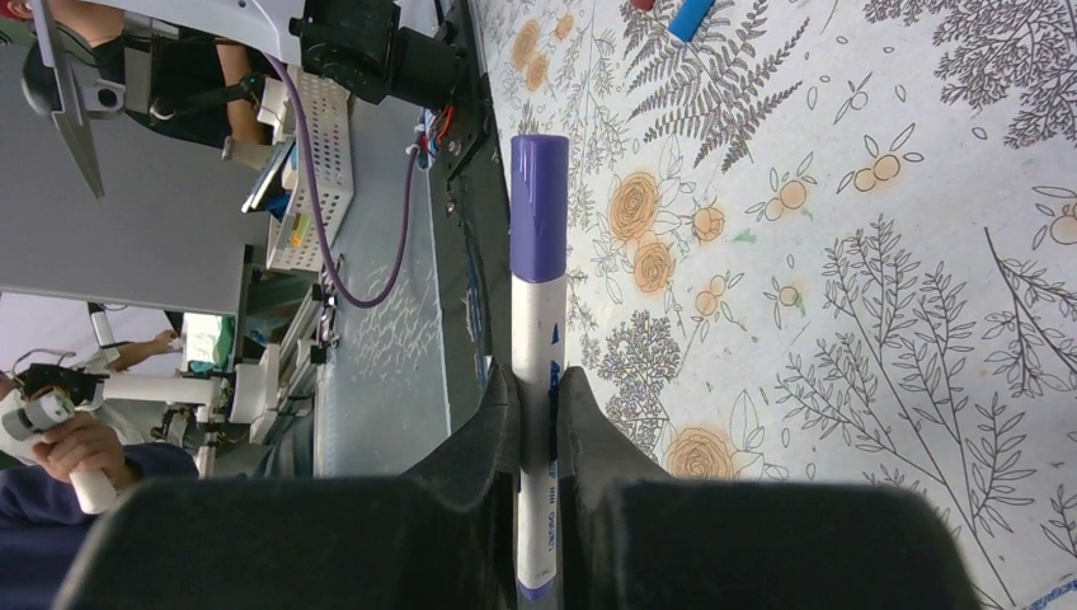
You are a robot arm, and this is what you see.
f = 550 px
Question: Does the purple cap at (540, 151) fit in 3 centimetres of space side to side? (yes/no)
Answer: yes

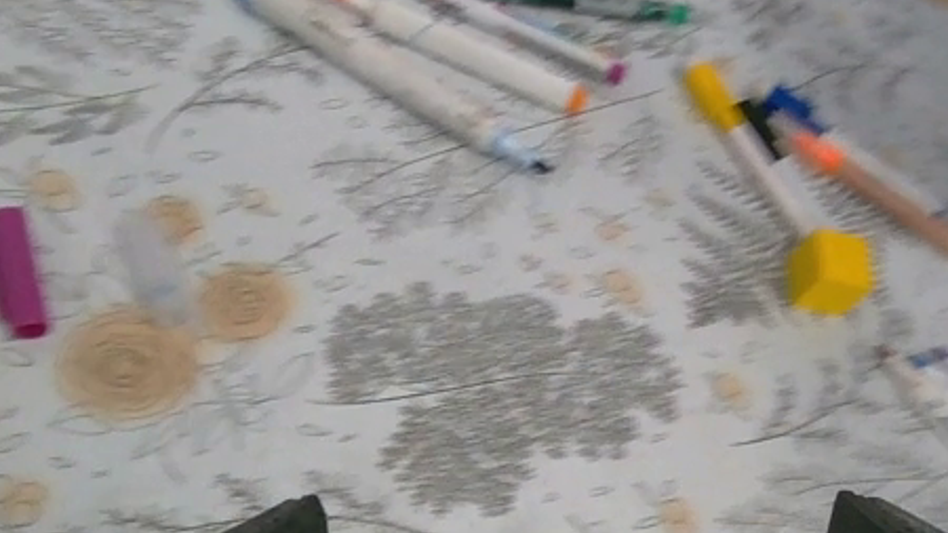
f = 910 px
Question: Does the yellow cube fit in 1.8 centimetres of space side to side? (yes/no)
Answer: no

